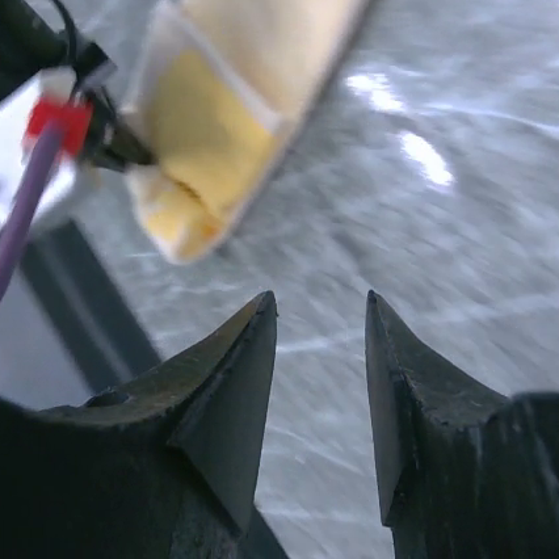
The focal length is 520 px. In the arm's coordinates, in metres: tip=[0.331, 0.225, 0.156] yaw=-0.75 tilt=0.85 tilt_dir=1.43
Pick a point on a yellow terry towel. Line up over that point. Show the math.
Yellow terry towel: pixel (240, 57)
Going straight down, the gripper lands at: (481, 227)
Gap right in the picture: about -0.160 m
Gap up in the picture: about 0.096 m
Picture right, in the arm's axes = (cos(yaw), sin(yaw)) = (cos(-0.75), sin(-0.75)) = (0.732, -0.682)
Picture up, in the arm's axes = (-sin(yaw), cos(yaw)) = (0.682, 0.732)
Move = gap right * picture right + gap up * picture up = -0.160 * (0.732, -0.682) + 0.096 * (0.682, 0.732) = (-0.052, 0.179) m
New position = tip + move = (0.331, 0.225) + (-0.052, 0.179) = (0.279, 0.404) m
Length of the move = sqrt((-0.052)^2 + 0.179^2) = 0.186 m
Lined up to begin with (within 0.02 m)? 0.186 >= 0.02, so no
